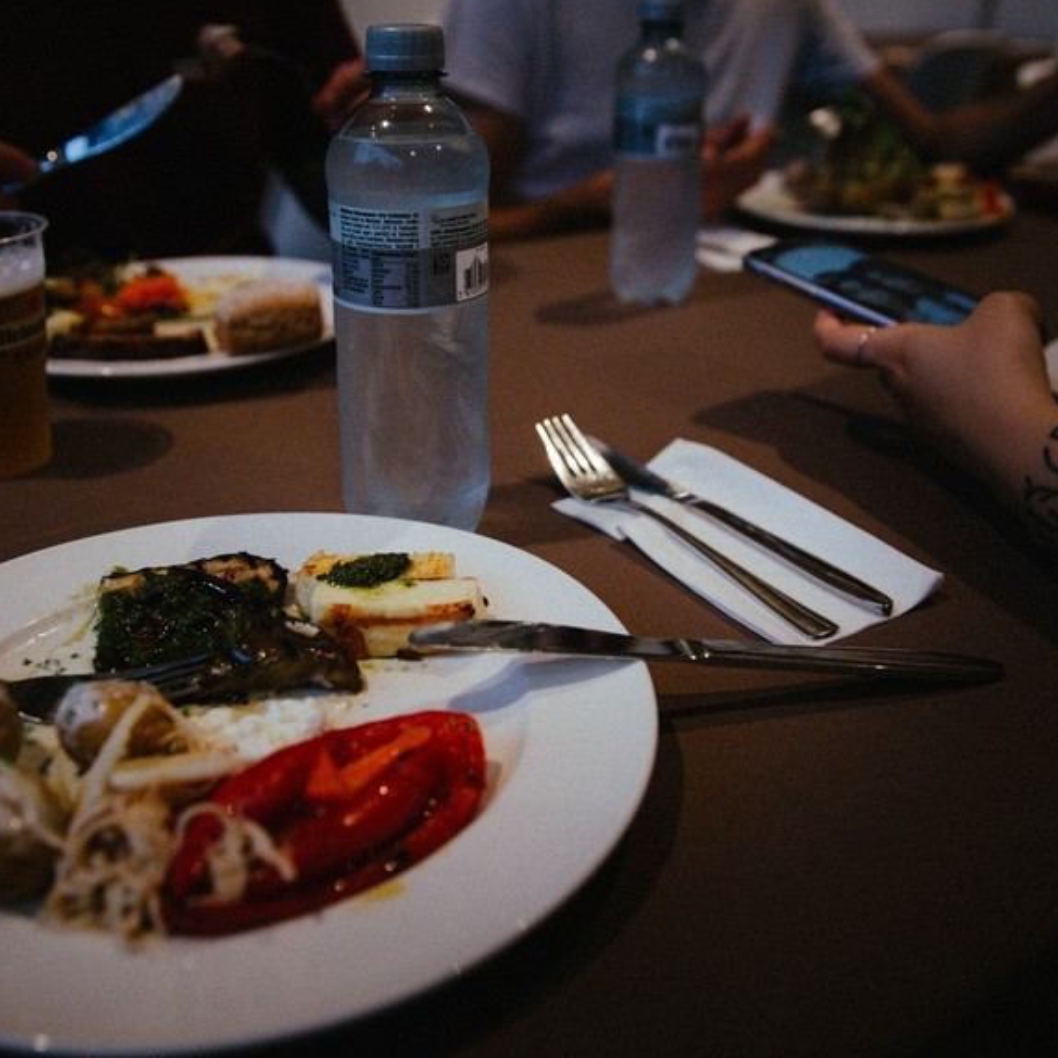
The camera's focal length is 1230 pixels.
Question: I need to know: is the point at 453,158 nearer the camera than the silver knife at 703,653 is?
(A) Yes (B) No
Answer: B

Question: The point at 949,730 and the white paper napkin at 755,558: how much farther off is the second one?
(A) 4 inches (B) 6 inches
Answer: A

Question: How far is it from the white paper napkin at 755,558 over to the silver knife at 703,653?
(A) 4 inches (B) 6 inches
Answer: A

Question: Camera-to-plastic water bottle at 410,288 range?
(A) 17 inches (B) 34 inches
Answer: A

Question: Determine the distance from the point at 453,158 to the plastic water bottle at 410,288. Use inches. No need to be exact.
Answer: 3 inches

Question: The point at 856,616 closer than 30 inches to the lens?
(A) No (B) Yes
Answer: B

Question: What is the depth value of the point at 388,458?
(A) 20 inches (B) 14 inches (C) 10 inches
Answer: A

Question: How far would I have to move to get from the point at 856,616 to the point at 388,458 in a straight line?
(A) 8 inches (B) 4 inches
Answer: A

